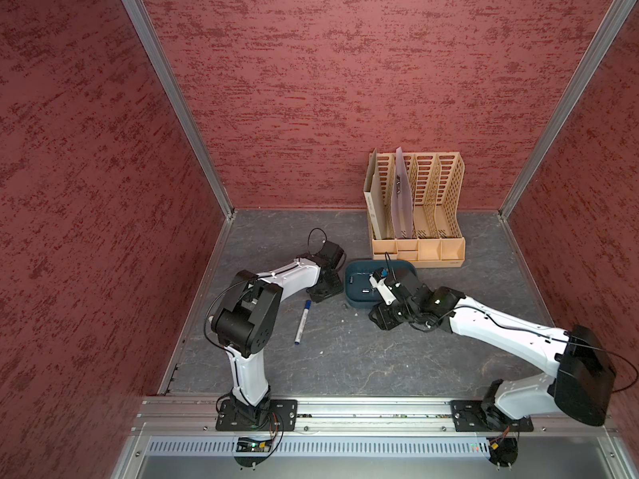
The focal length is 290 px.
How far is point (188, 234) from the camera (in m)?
0.985
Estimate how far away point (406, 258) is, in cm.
103.7
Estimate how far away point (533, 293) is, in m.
1.027
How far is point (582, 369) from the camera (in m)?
0.411
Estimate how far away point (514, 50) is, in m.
0.798
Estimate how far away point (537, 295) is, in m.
1.037
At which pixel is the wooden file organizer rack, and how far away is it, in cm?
(438, 241), 103.2 cm
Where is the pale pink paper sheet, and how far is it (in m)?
(401, 215), 1.212 m
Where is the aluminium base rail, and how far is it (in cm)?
(318, 418), 76.0 cm
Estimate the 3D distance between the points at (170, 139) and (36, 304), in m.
0.561
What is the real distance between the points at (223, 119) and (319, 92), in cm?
34.1
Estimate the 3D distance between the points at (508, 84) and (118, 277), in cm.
117.6
